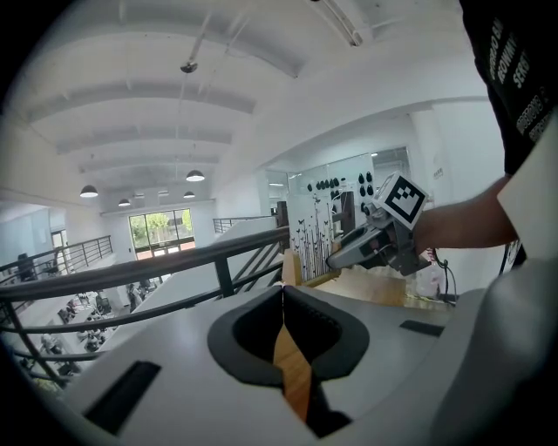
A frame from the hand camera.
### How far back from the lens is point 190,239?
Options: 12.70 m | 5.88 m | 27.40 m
5.88 m

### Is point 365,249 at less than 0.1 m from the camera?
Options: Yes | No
No

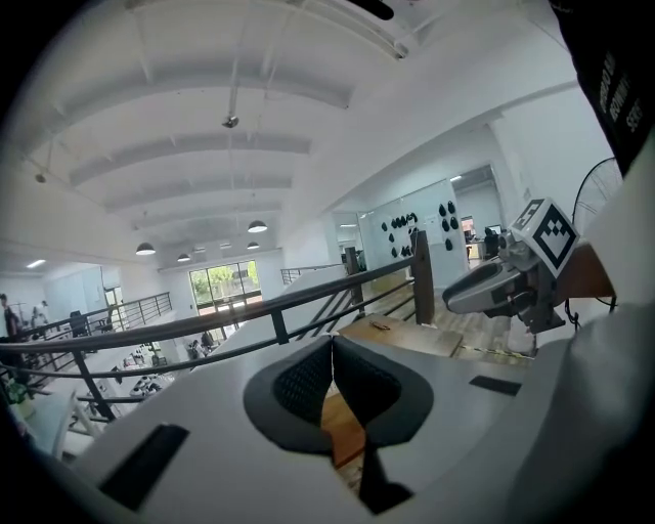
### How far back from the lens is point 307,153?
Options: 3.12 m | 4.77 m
3.12 m

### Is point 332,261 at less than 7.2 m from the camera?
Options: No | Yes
Yes

